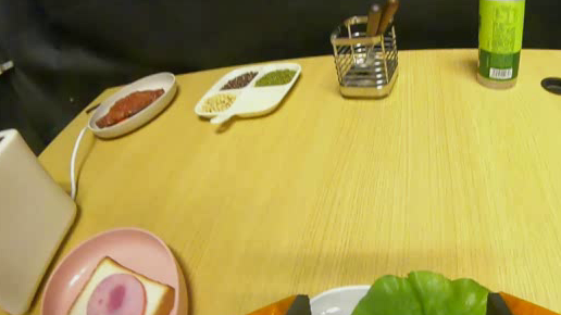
- Which has the larger depth value, the spot at (345, 12) or the spot at (444, 87)?
- The spot at (345, 12).
- Find the real distance, not the image one, between the spot at (332, 64) and the spot at (444, 87). Roughly is fine. Don't use digits.
- Twenty-three centimetres.
- What's the depth of the spot at (521, 113) in this frame? Roughly is fine. Don't use digits.
- Thirty-seven centimetres.
- which one closer to camera, the spot at (196, 268) or the spot at (332, 64)?
- The spot at (196, 268).
